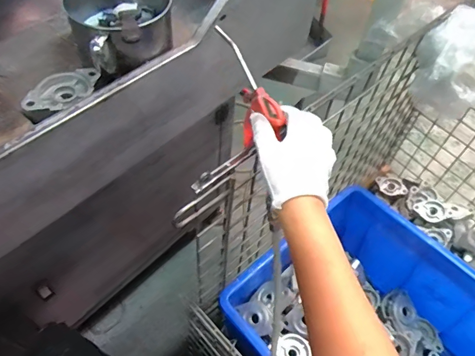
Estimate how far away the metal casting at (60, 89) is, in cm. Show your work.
Edge pixels: (21, 100), (95, 84)
Real span: about 9.3 cm
Span in the image = sqrt((95 - 21)^2 + (100 - 84)^2) = 76 px
Focal length: about 380 px
Distance from the camera = focal length * real span / span in the image = 380 * 9.3 / 76 = 46.5 cm
